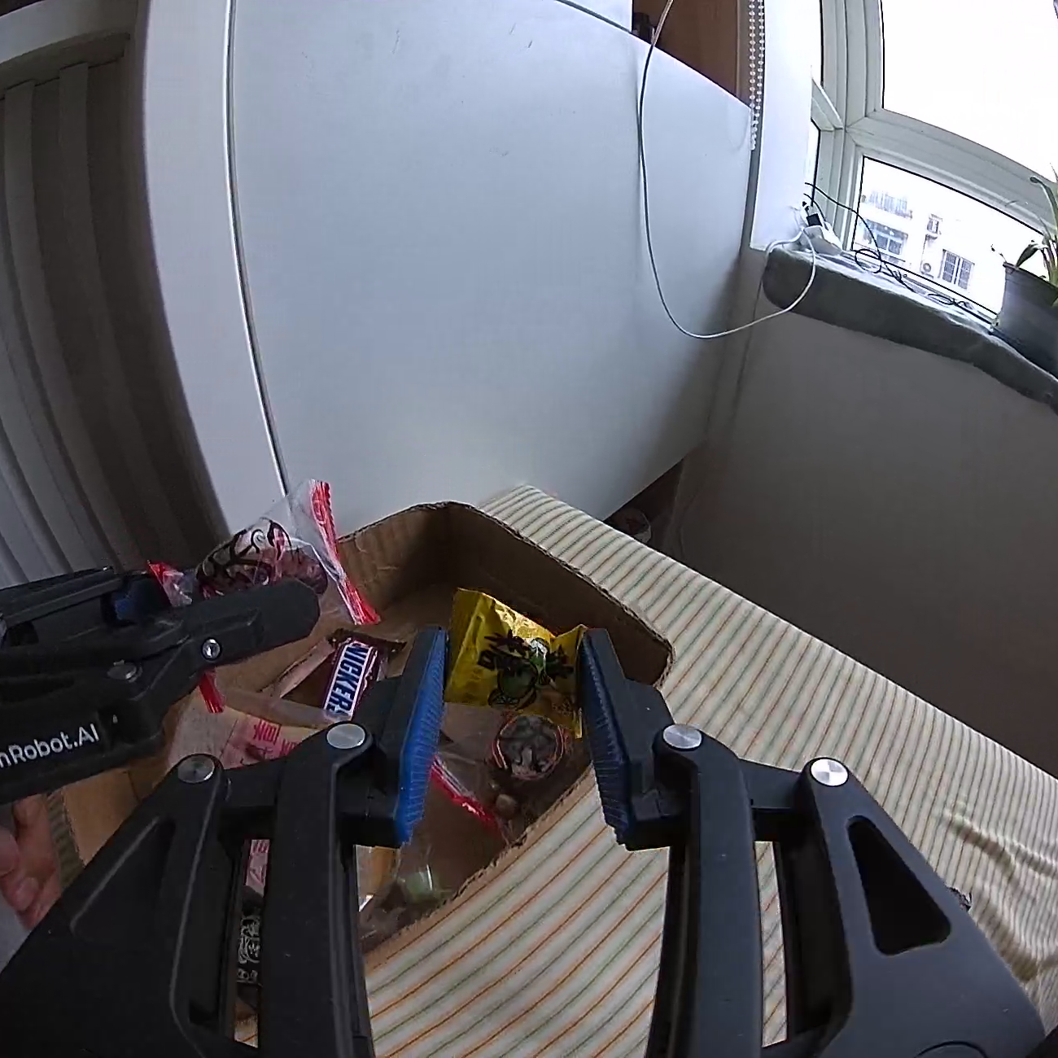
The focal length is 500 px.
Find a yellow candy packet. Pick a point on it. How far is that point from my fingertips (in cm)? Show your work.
Where the fingertips would meet: pixel (510, 652), depth ≈ 12.9 cm
Yellow candy packet: pixel (505, 662), depth ≈ 11.4 cm
Ahead = object depth - fingertip depth = 11.4 - 12.9 = -1.5 cm
Right of the fingertips ≈ -0.1 cm
Down from the fingertips ≈ -0.2 cm
Straight-line distance = √(ahead² + right² + down²) = √((-1.5)² + (-0.1)² + (-0.2)²) = 1.5 cm
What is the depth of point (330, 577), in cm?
14.7
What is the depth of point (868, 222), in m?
0.88
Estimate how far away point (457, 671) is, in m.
0.11
